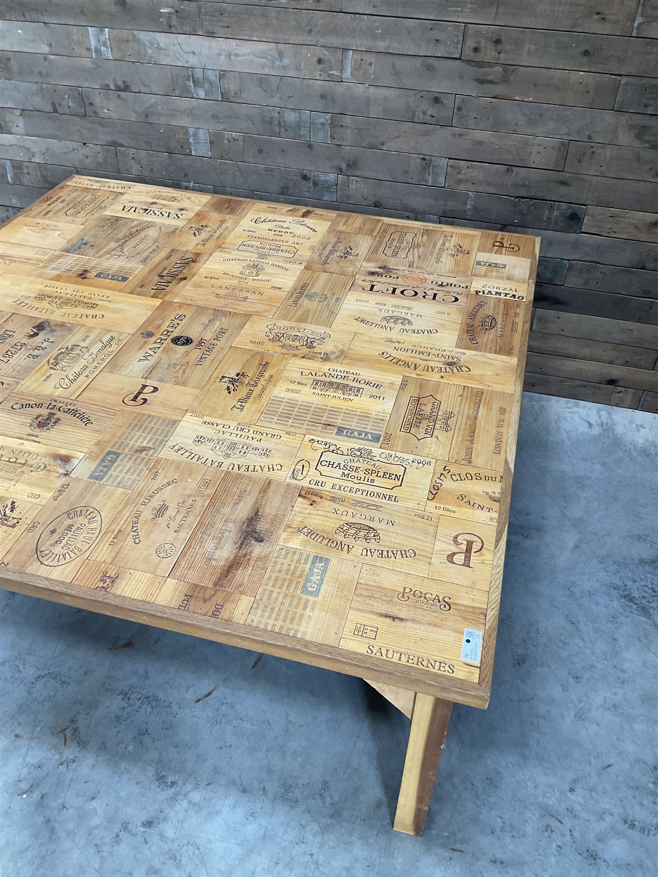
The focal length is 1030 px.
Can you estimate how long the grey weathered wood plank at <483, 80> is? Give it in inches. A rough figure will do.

approximately 44 inches

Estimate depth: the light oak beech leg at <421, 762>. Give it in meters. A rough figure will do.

approximately 3.00 meters

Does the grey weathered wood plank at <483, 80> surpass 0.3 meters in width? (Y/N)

N

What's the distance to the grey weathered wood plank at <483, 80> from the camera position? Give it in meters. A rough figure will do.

approximately 4.22 meters

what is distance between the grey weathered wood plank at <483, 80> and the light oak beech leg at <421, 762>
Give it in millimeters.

approximately 2739 millimeters

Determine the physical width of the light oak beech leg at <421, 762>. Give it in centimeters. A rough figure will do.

approximately 9 centimeters

